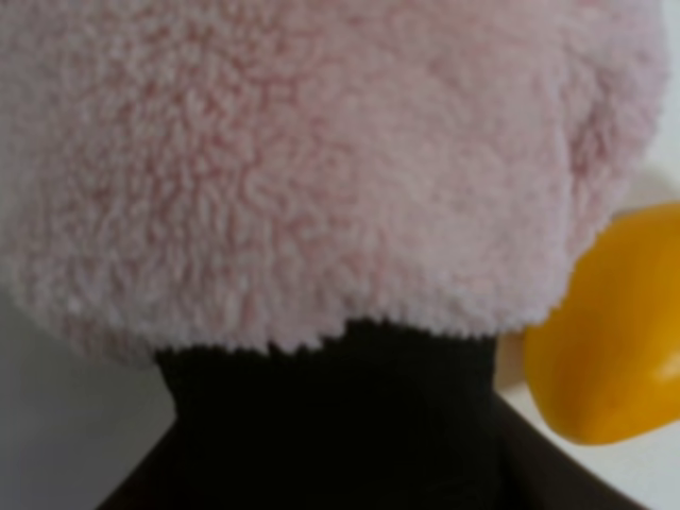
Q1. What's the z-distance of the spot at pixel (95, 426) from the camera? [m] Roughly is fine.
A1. 0.11

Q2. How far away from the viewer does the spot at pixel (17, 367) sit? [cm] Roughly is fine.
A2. 11

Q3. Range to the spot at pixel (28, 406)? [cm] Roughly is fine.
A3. 11

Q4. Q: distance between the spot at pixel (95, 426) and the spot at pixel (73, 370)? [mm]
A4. 10

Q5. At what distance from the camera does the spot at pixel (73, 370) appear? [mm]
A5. 112

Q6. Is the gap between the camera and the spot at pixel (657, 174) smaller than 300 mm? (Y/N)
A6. Y.

